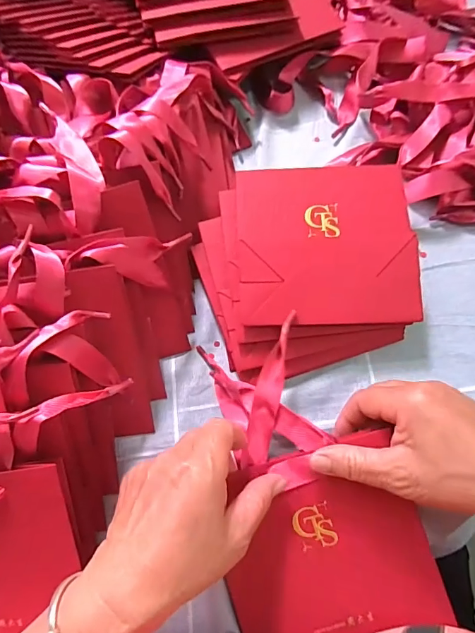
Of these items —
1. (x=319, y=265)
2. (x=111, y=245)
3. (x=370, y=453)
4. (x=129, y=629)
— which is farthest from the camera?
(x=319, y=265)

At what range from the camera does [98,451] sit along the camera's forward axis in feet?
0.94

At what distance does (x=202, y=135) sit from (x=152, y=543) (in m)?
0.35

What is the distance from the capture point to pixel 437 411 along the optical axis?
0.24m

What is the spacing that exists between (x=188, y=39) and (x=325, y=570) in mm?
483

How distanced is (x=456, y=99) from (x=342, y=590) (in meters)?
0.43

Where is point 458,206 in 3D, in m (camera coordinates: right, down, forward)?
(0.197, -0.094, 0.396)

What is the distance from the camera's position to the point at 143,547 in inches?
7.77

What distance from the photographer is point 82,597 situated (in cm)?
19.5

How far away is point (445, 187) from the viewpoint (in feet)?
1.30

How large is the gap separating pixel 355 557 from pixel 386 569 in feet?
0.07

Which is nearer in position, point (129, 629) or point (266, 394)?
point (129, 629)

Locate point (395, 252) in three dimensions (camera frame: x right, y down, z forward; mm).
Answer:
(122, -46, 334)

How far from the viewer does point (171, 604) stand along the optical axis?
189 mm

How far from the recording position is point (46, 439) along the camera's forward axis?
24.5 centimetres

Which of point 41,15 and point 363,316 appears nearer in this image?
point 363,316

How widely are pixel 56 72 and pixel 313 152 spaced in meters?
0.26

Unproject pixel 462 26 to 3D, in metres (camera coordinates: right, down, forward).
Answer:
(0.238, -0.303, 0.498)

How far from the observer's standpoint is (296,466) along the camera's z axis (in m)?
0.27

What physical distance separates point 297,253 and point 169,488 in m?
0.21

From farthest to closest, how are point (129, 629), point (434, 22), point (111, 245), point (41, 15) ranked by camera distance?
point (434, 22) → point (41, 15) → point (111, 245) → point (129, 629)

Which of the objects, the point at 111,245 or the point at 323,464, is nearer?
the point at 323,464

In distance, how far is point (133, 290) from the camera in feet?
1.01
